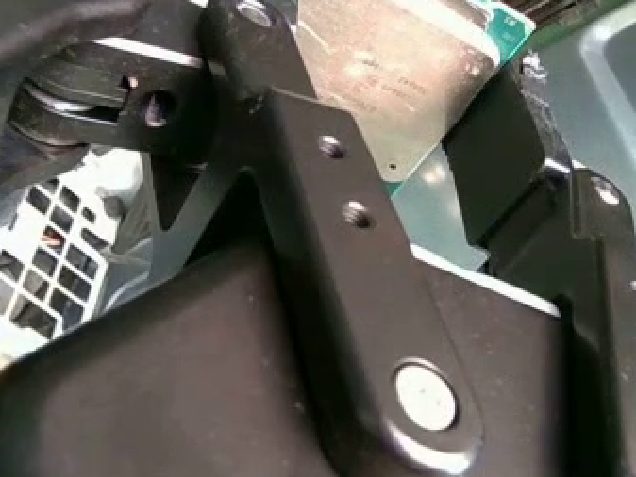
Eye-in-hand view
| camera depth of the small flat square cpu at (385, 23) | 12.3 cm |
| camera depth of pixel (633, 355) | 7.5 cm |
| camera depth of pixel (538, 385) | 7.3 cm |
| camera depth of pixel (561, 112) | 25.8 cm |
